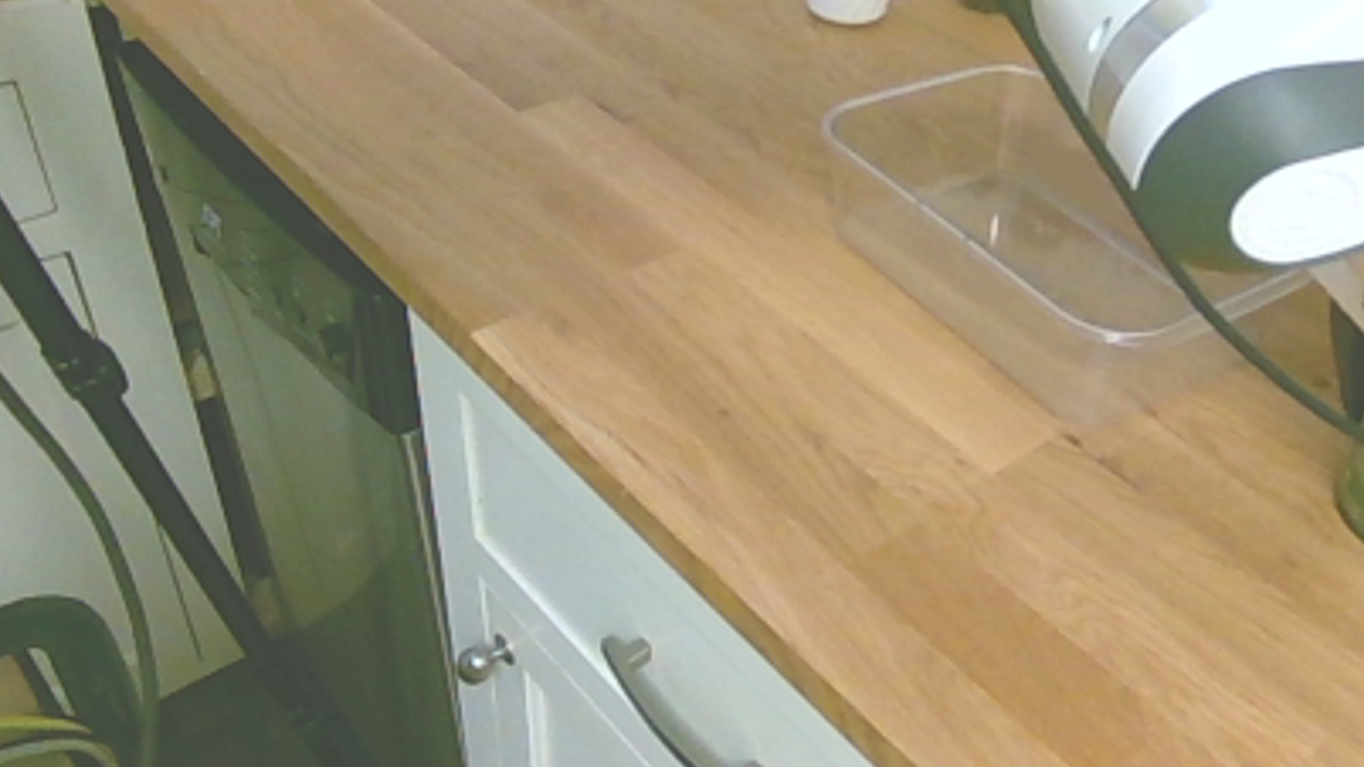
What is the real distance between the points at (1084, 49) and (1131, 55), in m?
0.030
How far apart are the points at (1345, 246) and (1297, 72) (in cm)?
6.5
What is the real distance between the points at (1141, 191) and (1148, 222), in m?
0.012
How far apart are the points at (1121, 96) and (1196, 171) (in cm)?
4.0
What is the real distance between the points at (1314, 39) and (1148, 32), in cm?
5.3
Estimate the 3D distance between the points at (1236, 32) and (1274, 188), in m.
0.048
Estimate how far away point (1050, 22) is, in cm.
47.7
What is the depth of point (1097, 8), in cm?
44.6
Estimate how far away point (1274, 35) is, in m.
0.393
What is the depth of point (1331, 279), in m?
0.596
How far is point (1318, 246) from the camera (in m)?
0.421
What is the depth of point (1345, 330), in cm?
62.1
